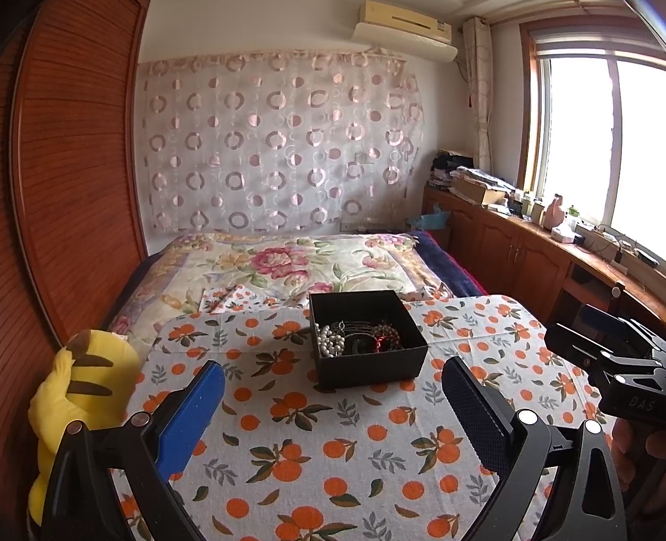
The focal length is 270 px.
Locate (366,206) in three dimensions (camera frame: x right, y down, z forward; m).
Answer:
(0.283, -0.543, 2.235)

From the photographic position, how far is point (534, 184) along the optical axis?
5.227 feet

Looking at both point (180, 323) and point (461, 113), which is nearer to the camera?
point (180, 323)

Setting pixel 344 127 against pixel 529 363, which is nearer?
pixel 529 363

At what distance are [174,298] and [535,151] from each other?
7.890ft

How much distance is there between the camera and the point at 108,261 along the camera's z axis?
79.1 centimetres

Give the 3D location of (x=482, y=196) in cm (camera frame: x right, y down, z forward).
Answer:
(101.4, -51.6, 160.0)

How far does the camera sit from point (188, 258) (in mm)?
1125

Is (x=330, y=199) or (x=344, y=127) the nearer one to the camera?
(x=344, y=127)

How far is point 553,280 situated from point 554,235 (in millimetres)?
257

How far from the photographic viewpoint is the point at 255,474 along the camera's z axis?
0.194 m

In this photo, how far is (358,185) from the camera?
7.060 feet

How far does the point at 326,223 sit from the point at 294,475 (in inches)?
84.05

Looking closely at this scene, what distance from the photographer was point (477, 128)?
178.4 centimetres

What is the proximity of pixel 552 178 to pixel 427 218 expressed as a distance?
1.089 m

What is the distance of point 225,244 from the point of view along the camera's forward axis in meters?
1.336

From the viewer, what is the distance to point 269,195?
80.41 inches

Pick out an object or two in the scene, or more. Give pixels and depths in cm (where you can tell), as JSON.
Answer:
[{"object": "orange-print cloth", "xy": [316, 447], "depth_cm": 22.8}, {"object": "air conditioner", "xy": [404, 24]}, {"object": "window", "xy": [607, 139]}, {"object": "yellow plush toy", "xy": [78, 382]}, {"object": "circle-patterned curtain", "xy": [281, 139], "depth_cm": 187.0}, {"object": "black jewelry box", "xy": [365, 337], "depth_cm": 34.3}]
